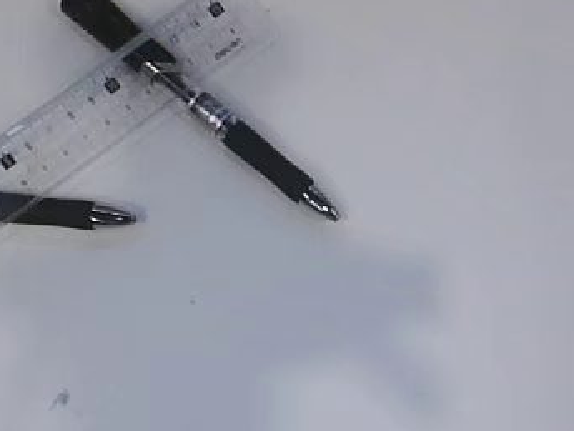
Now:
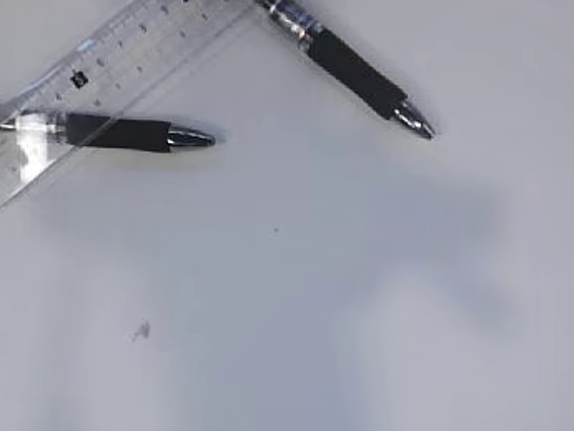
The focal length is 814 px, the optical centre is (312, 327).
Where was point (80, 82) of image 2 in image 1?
[8, 163]
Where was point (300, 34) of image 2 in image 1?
[217, 124]
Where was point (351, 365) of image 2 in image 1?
[264, 430]
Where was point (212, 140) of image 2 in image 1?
[133, 218]
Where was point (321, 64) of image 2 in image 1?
[236, 151]
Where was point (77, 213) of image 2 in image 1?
[0, 286]
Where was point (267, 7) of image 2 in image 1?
[186, 100]
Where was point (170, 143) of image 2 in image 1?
[93, 221]
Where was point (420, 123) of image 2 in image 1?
[327, 208]
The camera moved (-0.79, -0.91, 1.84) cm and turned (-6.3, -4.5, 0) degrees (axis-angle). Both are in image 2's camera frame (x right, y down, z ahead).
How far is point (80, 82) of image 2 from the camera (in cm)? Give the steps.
Same point in image 1: (8, 163)
Lens distortion: small
Corrected for the turn = (8, 163) rotated by (6.3, 4.5, 0) degrees = (71, 73)
Parallax in x = 71 - 80 = -9 px, too small to triangulate
Depth ≈ 29.7 cm
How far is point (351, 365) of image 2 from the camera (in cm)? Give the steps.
Same point in image 1: (264, 430)
Lens distortion: small
Corrected for the turn = (264, 430) rotated by (6.3, 4.5, 0) degrees = (328, 340)
Parallax in y = 340 - 365 = -25 px
Pixels from centre = 340 - 327 = 13 px
Depth = (focal length * move down - pixels from centre * move ahead) / parallax = (814 * (-0.91) - 13 * 1.84) / (-25) = (-740.74 - 23.92) / (-25) = -764.66 / (-25) = 30.6 cm
